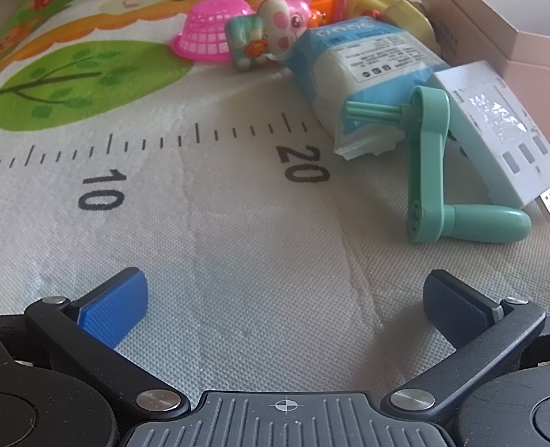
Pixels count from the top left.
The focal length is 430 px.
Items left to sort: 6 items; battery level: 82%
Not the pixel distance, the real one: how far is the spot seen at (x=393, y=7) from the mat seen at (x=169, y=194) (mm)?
181
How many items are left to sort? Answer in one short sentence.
There are 6 items left to sort.
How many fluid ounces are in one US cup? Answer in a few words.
8 US fluid ounces
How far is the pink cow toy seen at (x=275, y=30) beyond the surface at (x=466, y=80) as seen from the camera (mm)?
70
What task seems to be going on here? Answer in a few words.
Possibly picking up items from a mat
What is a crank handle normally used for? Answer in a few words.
Turning something by hand
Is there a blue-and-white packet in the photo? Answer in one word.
Yes
